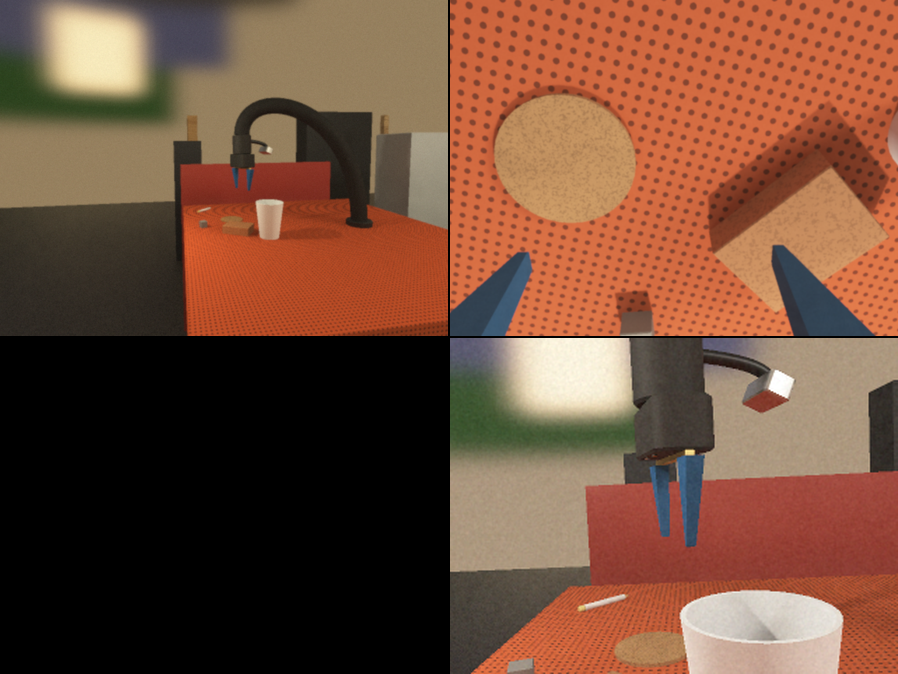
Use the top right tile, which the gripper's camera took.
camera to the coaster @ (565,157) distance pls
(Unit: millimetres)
Approximately 280 mm.
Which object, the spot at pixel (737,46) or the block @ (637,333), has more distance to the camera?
The block @ (637,333).
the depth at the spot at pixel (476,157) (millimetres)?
Approximately 283 mm.
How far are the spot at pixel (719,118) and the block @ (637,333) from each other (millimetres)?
Approximately 164 mm.
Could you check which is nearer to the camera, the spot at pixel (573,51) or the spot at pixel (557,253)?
The spot at pixel (573,51).
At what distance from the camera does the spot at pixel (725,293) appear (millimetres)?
Approximately 332 mm.
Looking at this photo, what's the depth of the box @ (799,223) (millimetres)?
Approximately 276 mm.
